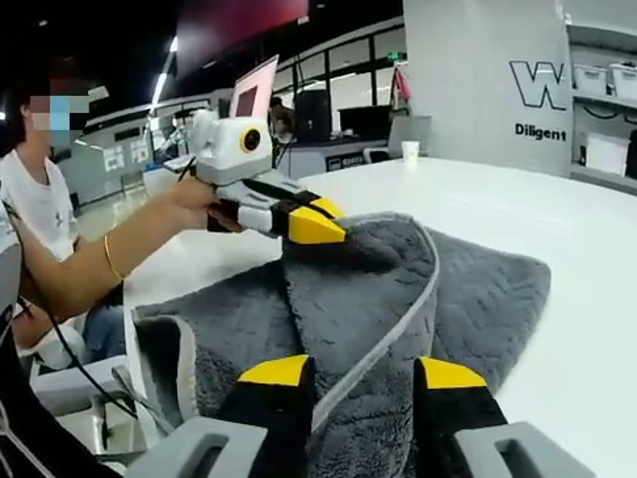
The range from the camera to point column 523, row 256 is 0.24 metres.
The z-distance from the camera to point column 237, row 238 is 0.44 metres.
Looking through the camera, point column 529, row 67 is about 1.64 metres away.
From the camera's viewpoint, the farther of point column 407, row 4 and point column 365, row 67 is point column 365, row 67.
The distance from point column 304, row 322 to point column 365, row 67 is 4.44 metres.
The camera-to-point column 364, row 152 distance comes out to 2.57 metres.
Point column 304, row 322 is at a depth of 0.19 metres.
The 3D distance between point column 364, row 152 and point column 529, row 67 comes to 1.92 metres.
